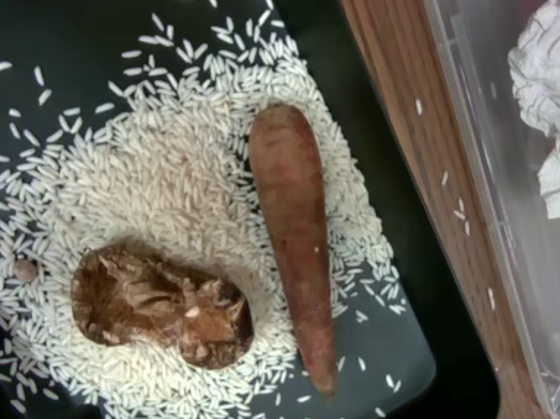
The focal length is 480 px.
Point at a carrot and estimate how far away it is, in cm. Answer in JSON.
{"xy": [284, 151], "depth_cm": 17.3}
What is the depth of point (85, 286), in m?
0.167
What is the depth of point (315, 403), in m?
0.219
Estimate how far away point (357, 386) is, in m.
0.223
